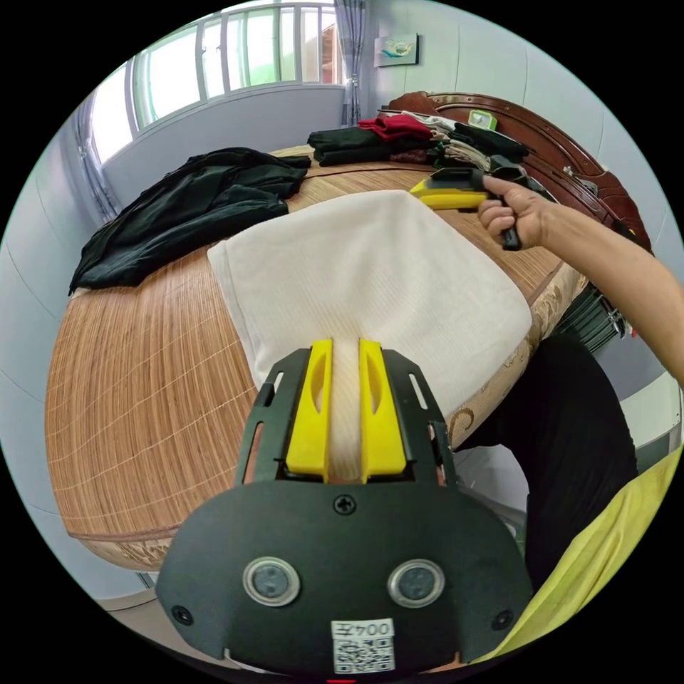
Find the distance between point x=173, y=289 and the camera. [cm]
Roughly 30.6 centimetres.
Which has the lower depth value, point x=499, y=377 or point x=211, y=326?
Should be point x=499, y=377.
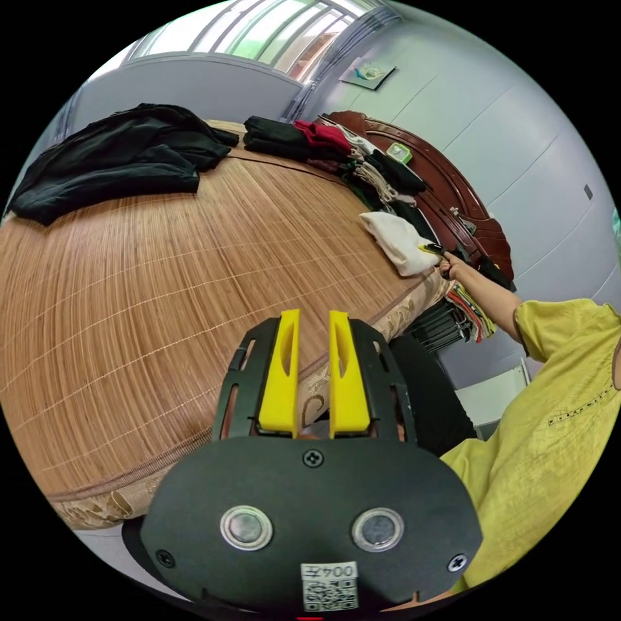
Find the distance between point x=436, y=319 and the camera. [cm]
Roughly 109.8 centimetres.
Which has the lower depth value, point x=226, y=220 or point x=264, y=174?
Should be point x=226, y=220.
